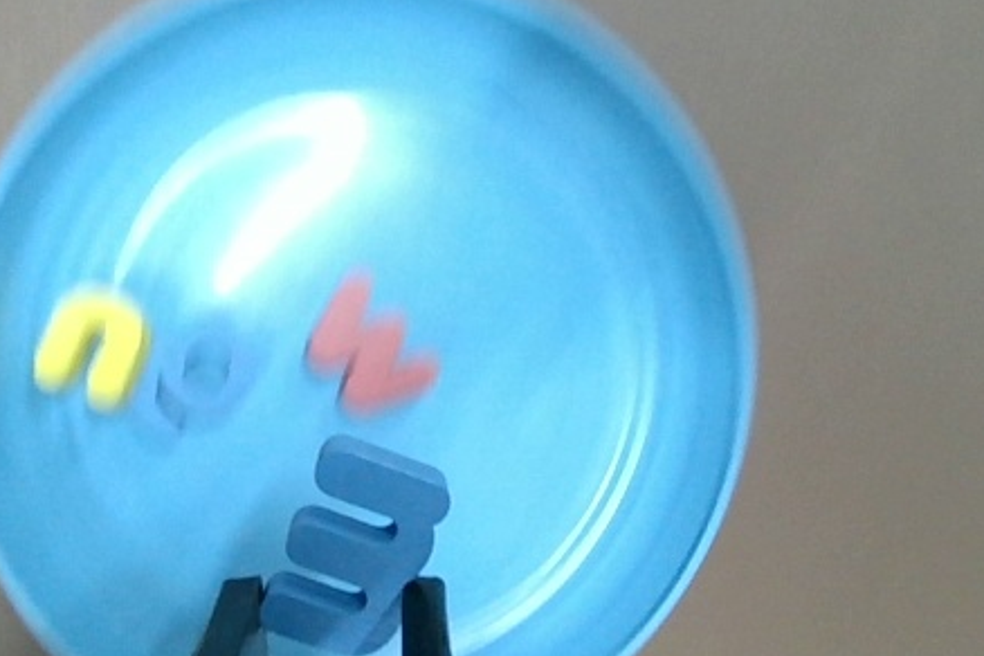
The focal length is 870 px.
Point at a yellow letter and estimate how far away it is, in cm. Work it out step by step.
Location: (120, 353)
Edge pixels: (46, 329), (142, 365)
Span in pixels = sqrt((142 - 46)^2 + (365 - 329)^2) = 103 px
Actual span ≈ 2.4 cm
Depth = focal length * actual span / span in pixels = 870 * 2.4 / 103 = 20.3 cm
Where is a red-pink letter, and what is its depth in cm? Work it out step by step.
Location: (374, 342)
Edge pixels: (326, 308), (405, 403)
Span in pixels = sqrt((405 - 326)^2 + (403 - 308)^2) = 124 px
Actual span ≈ 3.2 cm
Depth = focal length * actual span / span in pixels = 870 * 3.2 / 124 = 22.5 cm
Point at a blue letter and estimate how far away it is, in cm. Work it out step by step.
Location: (356, 544)
Edge pixels: (291, 524), (416, 576)
Span in pixels = sqrt((416 - 291)^2 + (576 - 524)^2) = 135 px
Actual span ≈ 2.3 cm
Depth = focal length * actual span / span in pixels = 870 * 2.3 / 135 = 14.8 cm
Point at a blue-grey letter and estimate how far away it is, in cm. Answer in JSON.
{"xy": [198, 392], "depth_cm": 21.7}
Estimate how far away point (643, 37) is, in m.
0.250
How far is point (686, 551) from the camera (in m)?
0.228
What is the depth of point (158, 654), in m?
0.208
